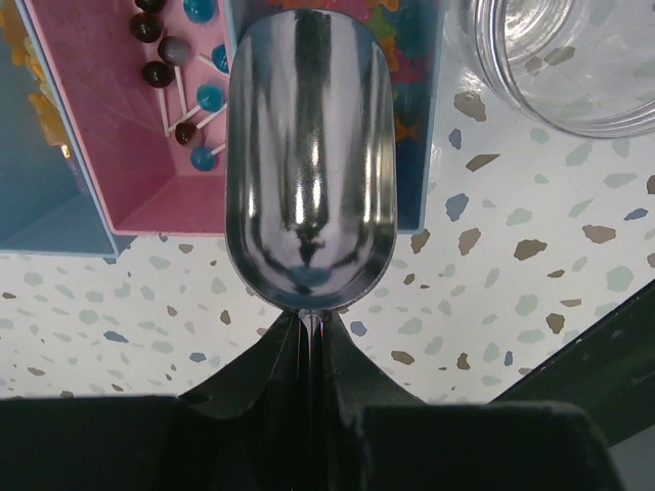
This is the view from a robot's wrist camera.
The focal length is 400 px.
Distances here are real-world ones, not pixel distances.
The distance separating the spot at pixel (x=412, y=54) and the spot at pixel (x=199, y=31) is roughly 110 mm.
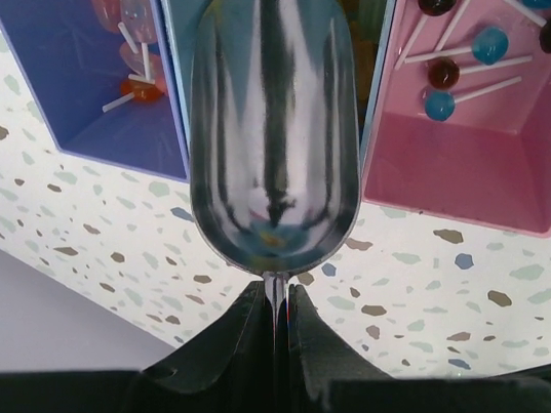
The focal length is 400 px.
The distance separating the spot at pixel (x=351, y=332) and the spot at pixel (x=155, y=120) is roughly 258 mm.
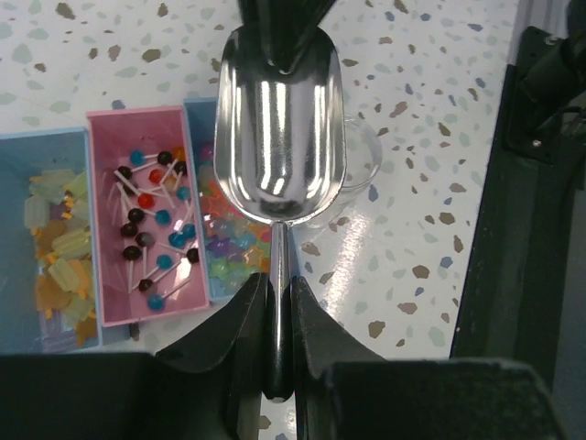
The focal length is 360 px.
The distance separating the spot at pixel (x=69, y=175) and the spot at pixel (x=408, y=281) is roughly 342 mm.
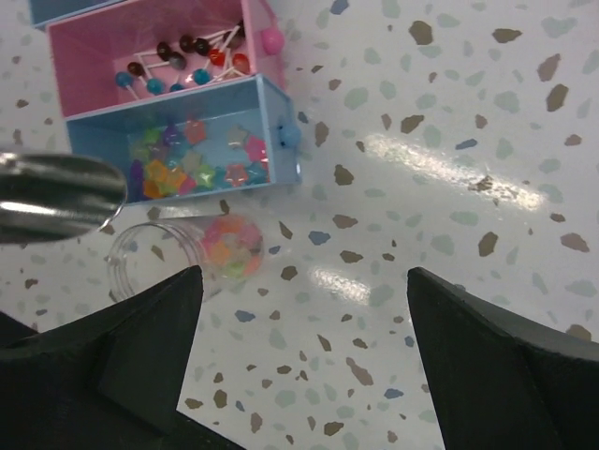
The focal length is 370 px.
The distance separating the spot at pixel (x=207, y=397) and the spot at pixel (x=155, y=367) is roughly 292 mm.
